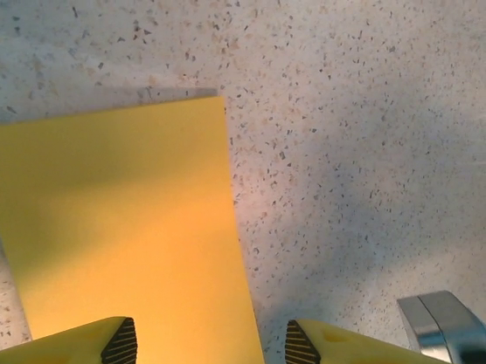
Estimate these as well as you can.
<question>Relative to my gripper, is the yellow paper near (119, 244) on the left or the right?</question>
<answer>left</answer>
<question>Would the gripper still be short of the yellow paper near (119, 244) after advancing 5.8 cm in the direction it points?</question>
<answer>nope</answer>
